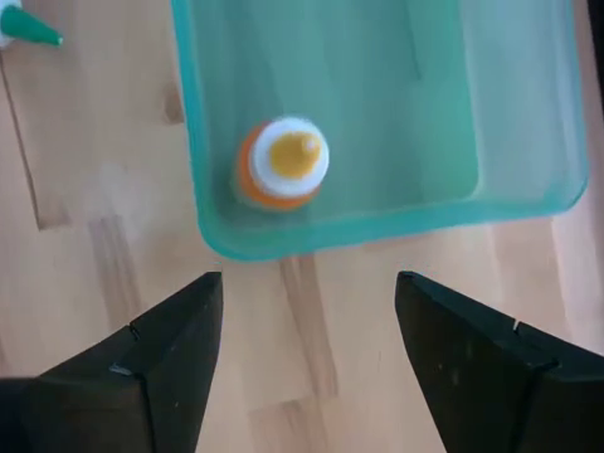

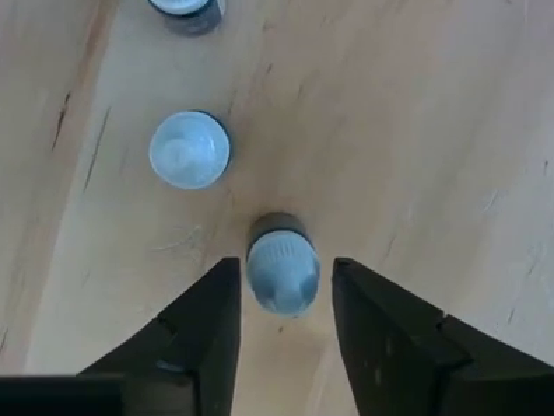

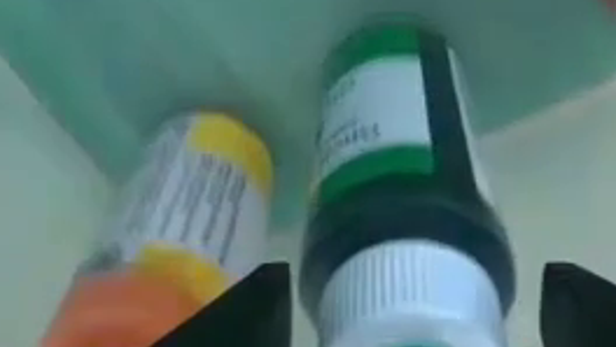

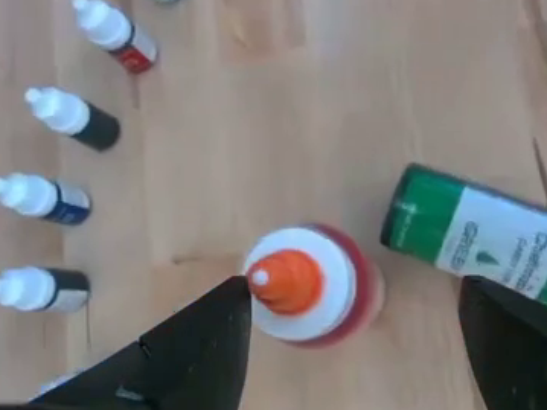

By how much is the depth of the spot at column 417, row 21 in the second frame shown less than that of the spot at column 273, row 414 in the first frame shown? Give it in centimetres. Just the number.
11.0
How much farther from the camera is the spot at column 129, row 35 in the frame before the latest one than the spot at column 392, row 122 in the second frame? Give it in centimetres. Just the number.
5.0
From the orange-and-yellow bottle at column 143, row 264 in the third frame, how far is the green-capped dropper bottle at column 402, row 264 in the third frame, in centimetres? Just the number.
5.8
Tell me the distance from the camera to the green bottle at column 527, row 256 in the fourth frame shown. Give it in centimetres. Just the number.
15.8
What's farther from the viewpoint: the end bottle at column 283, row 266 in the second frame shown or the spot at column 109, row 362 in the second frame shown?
end bottle at column 283, row 266 in the second frame shown
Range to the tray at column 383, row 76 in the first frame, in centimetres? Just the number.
24.7
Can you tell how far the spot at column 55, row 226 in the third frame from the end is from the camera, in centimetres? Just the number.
13.5
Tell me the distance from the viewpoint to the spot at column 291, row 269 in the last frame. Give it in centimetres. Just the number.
11.1
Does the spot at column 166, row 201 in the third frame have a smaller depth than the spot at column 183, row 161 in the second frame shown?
No
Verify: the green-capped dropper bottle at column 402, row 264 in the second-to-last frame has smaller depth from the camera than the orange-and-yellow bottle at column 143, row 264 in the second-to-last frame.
Yes
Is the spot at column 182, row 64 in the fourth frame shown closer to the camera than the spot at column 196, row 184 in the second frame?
No
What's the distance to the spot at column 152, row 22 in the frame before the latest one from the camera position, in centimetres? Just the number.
18.1
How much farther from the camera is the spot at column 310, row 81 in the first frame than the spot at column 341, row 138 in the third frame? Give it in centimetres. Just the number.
10.3
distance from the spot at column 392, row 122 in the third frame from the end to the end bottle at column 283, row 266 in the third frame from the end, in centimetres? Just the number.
5.9
